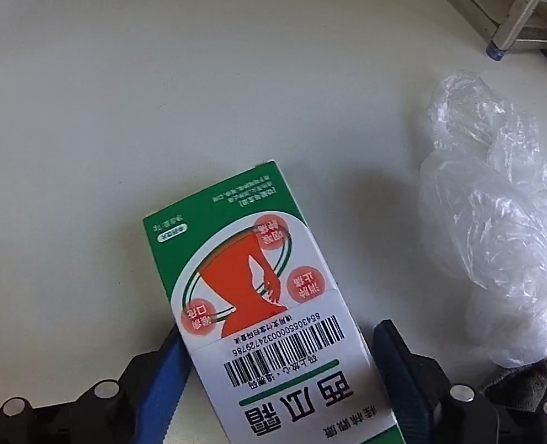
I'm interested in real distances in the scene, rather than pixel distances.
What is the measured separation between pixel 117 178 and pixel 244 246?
0.078 metres

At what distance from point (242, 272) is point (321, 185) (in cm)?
5.5

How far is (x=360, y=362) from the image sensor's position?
95 millimetres

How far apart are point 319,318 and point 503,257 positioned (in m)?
0.064

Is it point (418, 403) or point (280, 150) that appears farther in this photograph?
point (280, 150)

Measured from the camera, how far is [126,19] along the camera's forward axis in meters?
0.184

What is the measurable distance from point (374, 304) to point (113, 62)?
19.1 centimetres

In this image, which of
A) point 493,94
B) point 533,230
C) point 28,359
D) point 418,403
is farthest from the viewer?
point 493,94

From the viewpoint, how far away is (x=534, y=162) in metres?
0.130

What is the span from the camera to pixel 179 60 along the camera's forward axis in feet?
0.546

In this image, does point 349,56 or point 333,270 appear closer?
point 333,270

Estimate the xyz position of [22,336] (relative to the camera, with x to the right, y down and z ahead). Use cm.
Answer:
(-12.1, 5.2, 12.2)

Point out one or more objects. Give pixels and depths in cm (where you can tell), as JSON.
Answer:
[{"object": "white counter", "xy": [119, 63], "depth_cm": 16.9}, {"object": "crumpled clear plastic bag", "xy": [494, 223]}]

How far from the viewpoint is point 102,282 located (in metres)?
0.129

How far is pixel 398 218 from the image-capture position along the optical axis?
0.135 meters

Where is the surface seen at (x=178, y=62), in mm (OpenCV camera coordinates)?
(-53, -88, 166)

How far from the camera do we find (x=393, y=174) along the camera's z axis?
0.463ft

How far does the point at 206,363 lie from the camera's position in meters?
0.094
